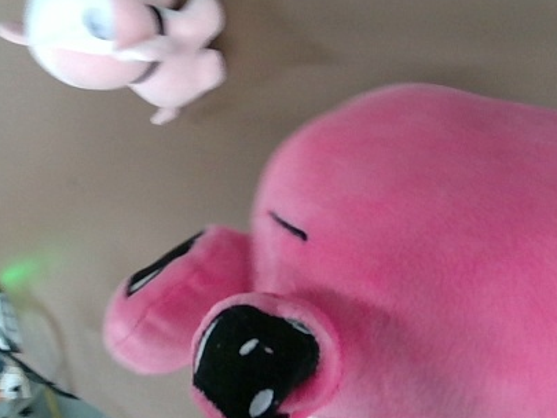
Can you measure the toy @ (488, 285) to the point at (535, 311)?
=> About 0.7 in
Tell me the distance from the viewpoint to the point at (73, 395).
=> About 42.6 in
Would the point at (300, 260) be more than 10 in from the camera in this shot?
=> No
